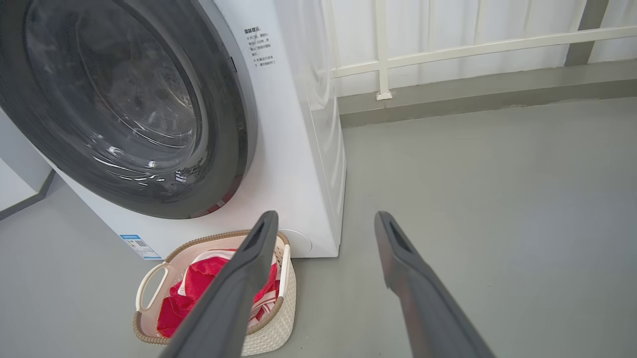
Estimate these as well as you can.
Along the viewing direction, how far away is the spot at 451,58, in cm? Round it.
107 centimeters

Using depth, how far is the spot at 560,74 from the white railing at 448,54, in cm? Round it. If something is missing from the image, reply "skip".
46 centimeters

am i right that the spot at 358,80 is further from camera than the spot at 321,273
yes

